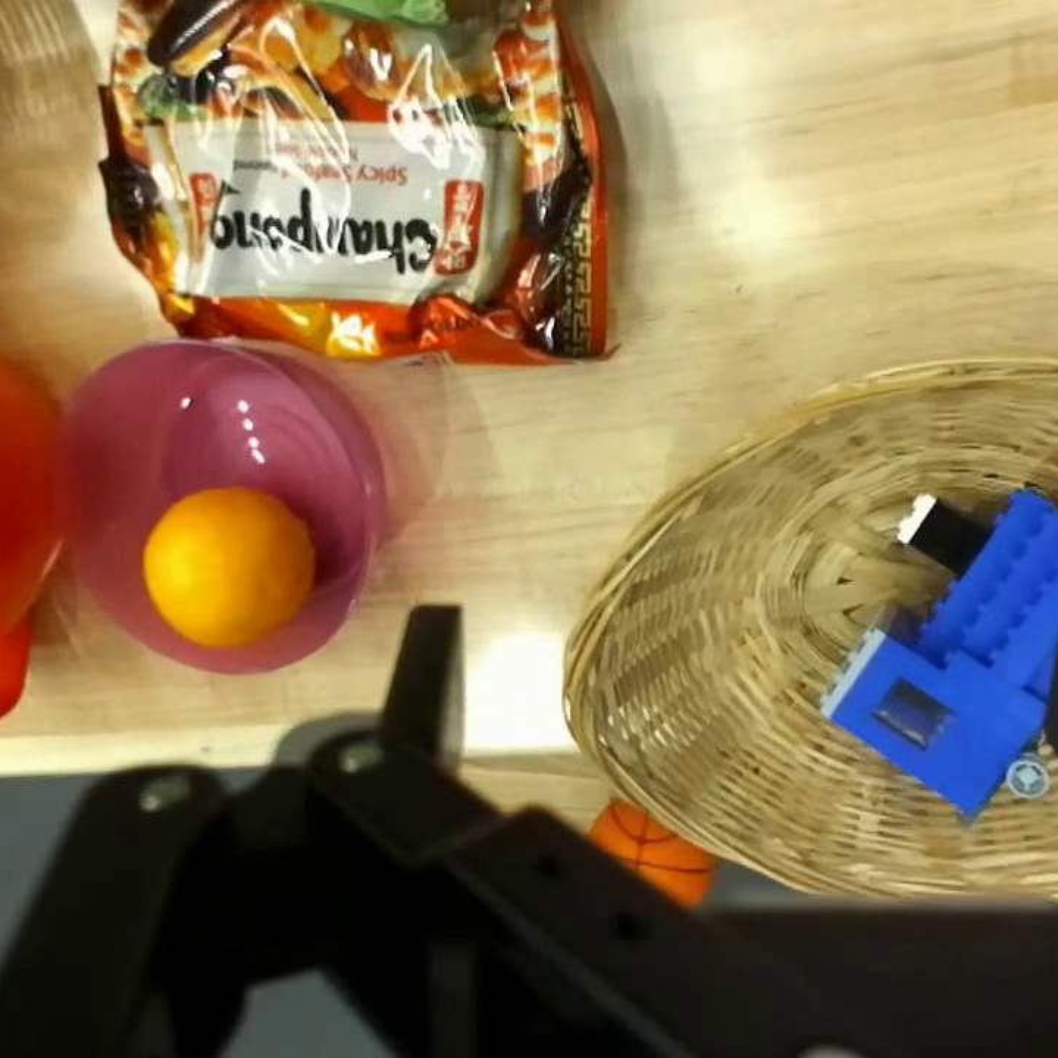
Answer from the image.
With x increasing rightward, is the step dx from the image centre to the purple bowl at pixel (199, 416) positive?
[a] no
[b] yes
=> a
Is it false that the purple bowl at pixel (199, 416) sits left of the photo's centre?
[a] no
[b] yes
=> a
